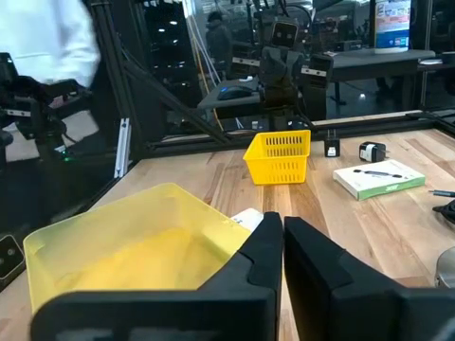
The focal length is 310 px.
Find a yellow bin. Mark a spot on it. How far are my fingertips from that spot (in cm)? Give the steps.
Where the fingertips would meet: pixel (286, 224), depth ≈ 10.9 cm
Yellow bin: pixel (289, 142), depth ≈ 65.4 cm
Forward = object depth − fingertip depth = 65.4 − 10.9 = 54.5 cm
Right of the fingertips ≈ 5.9 cm
Down from the fingertips ≈ -8.1 cm
Distance = √(forward² + right² + down²) = √(54.5² + 5.9² + (-8.1)²) = 55.4 cm
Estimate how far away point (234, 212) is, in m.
0.485
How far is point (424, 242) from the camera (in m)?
0.363
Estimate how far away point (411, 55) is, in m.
1.000
